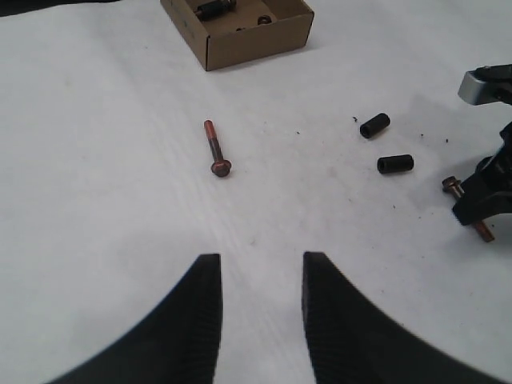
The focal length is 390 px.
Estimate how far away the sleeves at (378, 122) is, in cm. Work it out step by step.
True span ~ 3.9 cm
Edge pixels: (361, 135), (388, 116)
Span in the image = sqrt((388 - 361)**2 + (135 - 116)**2) = 33 px
Distance = focal length * true span / span in the image = 390 * 3.9 / 33 = 46.1 cm
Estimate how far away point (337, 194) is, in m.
0.398
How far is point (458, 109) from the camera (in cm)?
50.7
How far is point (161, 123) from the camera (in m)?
0.418
